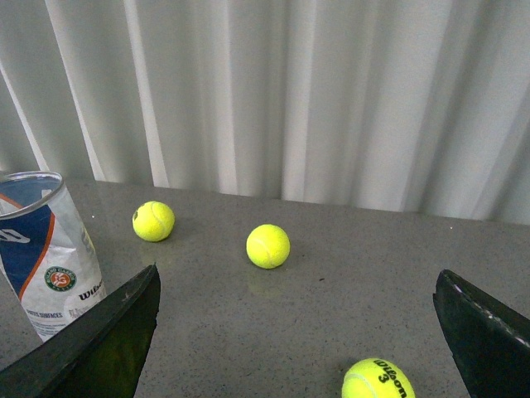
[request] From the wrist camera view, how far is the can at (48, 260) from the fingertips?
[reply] 281 millimeters
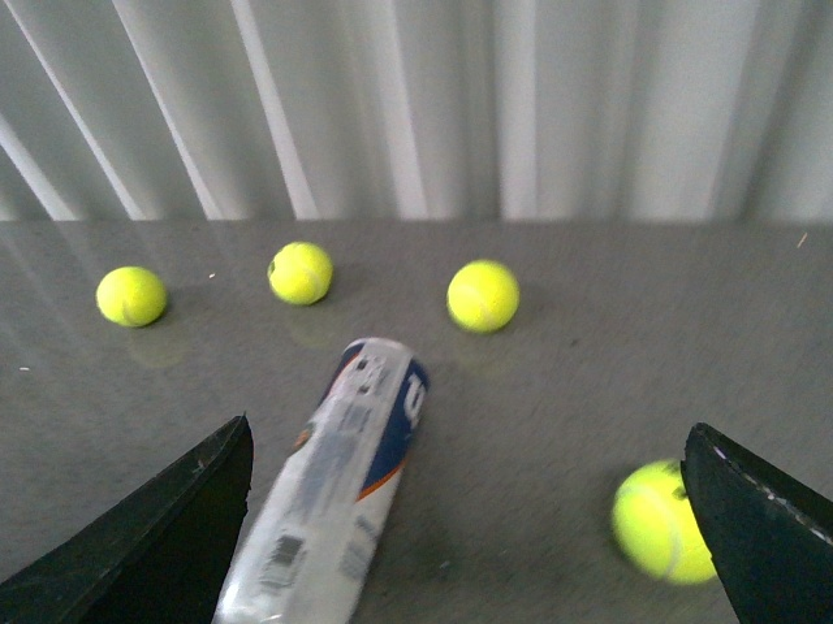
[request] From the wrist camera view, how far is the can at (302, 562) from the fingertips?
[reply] 212 millimeters
